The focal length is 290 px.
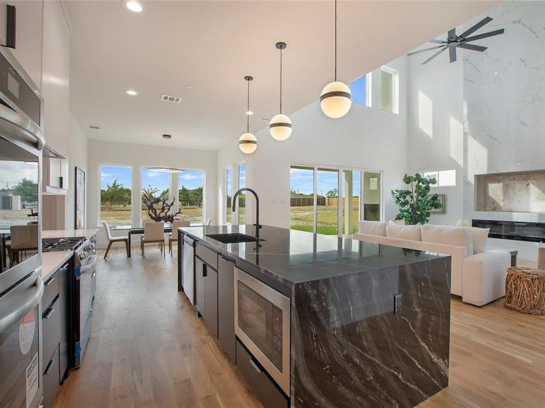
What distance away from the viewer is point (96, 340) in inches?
98.9

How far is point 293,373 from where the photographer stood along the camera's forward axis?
4.00ft

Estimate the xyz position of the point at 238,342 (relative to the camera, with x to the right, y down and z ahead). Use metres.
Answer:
(-0.21, 0.88, 1.85)

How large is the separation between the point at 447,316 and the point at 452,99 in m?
7.78

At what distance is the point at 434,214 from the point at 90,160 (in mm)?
9215

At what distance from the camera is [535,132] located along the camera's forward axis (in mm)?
5823

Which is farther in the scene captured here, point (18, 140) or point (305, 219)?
point (305, 219)

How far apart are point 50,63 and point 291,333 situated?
235 centimetres

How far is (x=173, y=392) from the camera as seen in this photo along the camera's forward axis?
183cm

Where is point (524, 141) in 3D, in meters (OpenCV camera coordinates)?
(5.44, -1.35, 5.98)

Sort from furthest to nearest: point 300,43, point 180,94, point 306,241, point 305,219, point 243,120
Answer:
point 305,219, point 243,120, point 180,94, point 300,43, point 306,241

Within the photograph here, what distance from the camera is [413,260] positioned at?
5.20 feet

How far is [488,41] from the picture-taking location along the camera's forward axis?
261 inches

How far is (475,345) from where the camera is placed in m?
2.30

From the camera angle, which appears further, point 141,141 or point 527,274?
point 141,141

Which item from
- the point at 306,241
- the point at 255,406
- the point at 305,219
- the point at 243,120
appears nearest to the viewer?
the point at 255,406

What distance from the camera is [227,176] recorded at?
27.5ft

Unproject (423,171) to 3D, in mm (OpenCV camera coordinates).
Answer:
(4493, -982, 8372)

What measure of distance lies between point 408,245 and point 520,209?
14.6ft

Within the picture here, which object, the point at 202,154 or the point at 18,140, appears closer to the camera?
the point at 18,140

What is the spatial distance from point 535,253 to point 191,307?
680 centimetres

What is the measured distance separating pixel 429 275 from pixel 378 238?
2.50m

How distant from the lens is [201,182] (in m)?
8.85
